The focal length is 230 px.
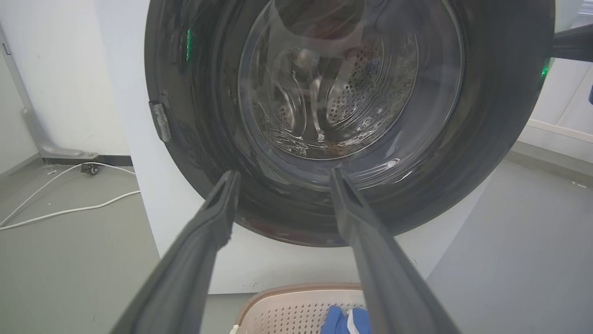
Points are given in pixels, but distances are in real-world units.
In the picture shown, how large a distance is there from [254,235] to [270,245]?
4.0 cm

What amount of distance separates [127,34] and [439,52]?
384 mm

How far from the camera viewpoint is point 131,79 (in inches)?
10.43

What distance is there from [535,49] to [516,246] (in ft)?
2.646

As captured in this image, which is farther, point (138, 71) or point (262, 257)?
point (262, 257)

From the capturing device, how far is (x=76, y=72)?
76.4cm

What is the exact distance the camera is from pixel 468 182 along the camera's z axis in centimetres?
35.0

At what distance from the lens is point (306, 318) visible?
1.444 ft

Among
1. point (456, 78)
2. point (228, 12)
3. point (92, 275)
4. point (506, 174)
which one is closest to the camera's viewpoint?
point (228, 12)

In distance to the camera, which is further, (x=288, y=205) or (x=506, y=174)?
(x=506, y=174)

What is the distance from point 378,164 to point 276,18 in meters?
0.277

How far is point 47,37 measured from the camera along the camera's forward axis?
69.7 centimetres

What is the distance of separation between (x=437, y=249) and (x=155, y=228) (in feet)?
1.914

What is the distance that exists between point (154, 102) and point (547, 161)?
2.035m

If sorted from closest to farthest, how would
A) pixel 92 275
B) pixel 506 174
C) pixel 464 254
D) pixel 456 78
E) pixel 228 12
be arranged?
pixel 228 12
pixel 456 78
pixel 92 275
pixel 464 254
pixel 506 174

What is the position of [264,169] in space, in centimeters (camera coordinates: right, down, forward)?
(-4.7, 1.3, 35.1)

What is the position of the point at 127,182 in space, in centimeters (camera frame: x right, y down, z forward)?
(-66.6, 8.4, 88.5)

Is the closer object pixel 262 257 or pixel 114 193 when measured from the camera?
pixel 262 257

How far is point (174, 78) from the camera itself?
0.246 meters

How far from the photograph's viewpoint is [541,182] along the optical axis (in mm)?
1129

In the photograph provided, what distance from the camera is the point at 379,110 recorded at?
0.382 m

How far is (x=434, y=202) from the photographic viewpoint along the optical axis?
36.7 centimetres

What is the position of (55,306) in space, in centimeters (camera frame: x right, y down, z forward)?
(-54.3, 33.0, 47.3)
